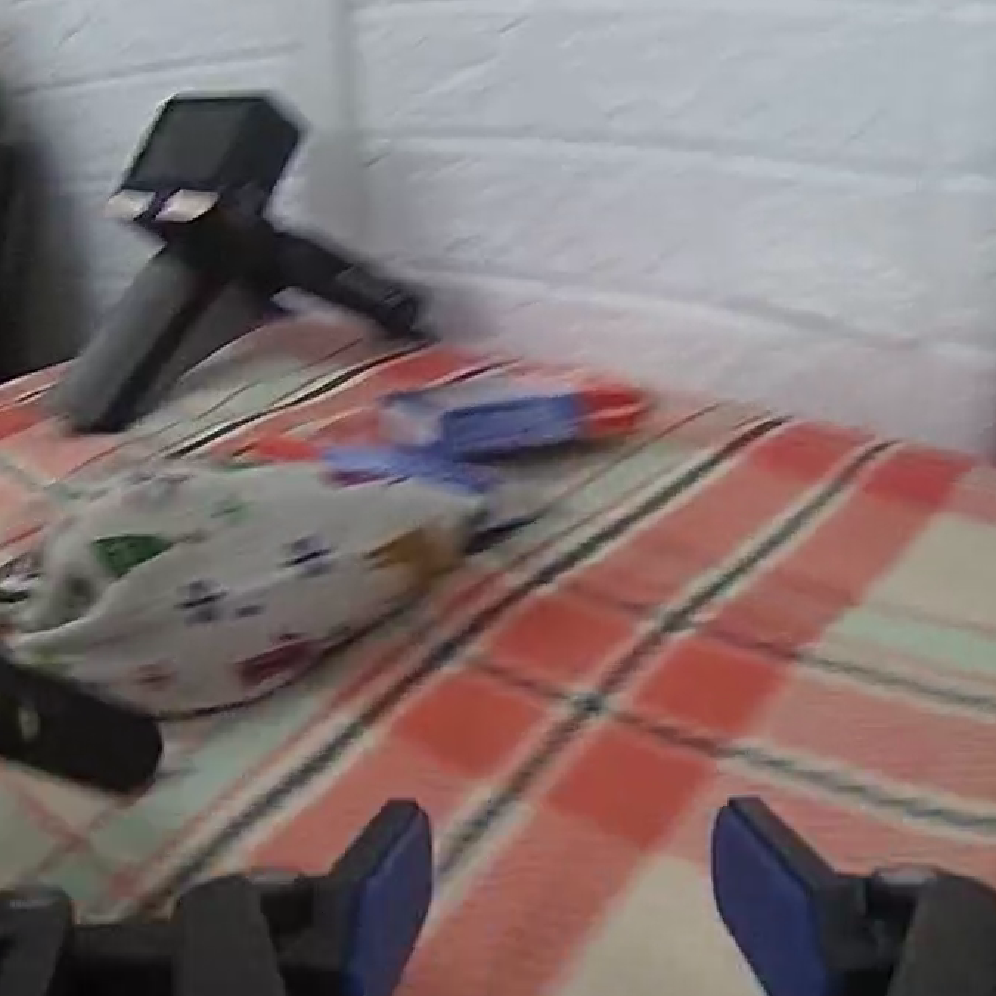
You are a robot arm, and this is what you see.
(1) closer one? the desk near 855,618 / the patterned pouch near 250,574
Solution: the patterned pouch
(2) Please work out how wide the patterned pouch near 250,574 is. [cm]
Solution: ~6.5 centimeters
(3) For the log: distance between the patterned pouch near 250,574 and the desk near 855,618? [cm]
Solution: ~17.6 centimeters
